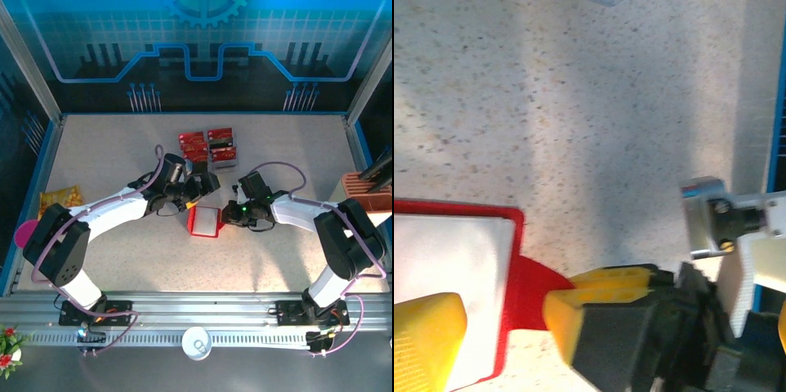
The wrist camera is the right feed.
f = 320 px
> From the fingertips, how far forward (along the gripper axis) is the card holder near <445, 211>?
0.076m.
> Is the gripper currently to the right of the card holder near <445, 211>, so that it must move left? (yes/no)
Yes.
